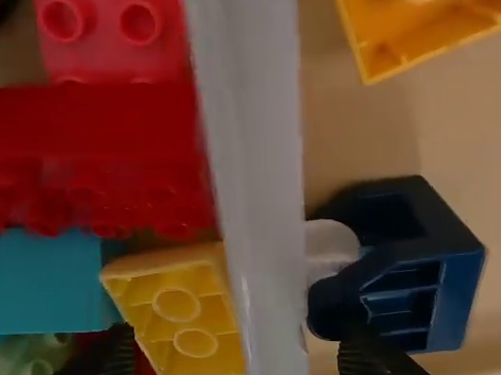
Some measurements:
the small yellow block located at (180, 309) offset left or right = Left 1.5 centimetres
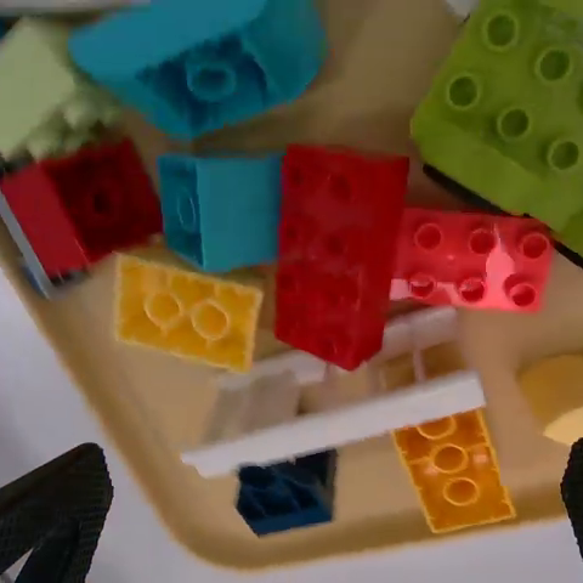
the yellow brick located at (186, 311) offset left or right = Left 4.9 centimetres
